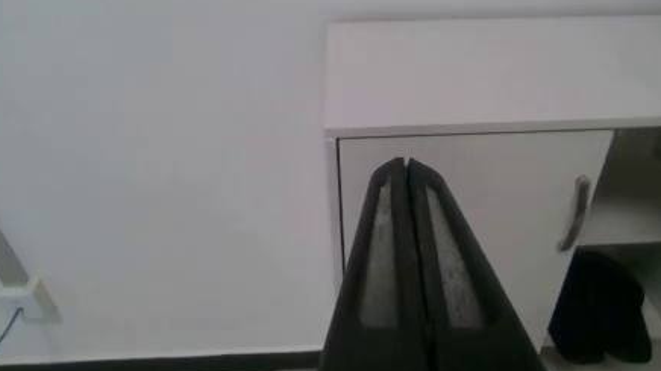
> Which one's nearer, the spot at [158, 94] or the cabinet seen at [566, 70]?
the cabinet seen at [566, 70]
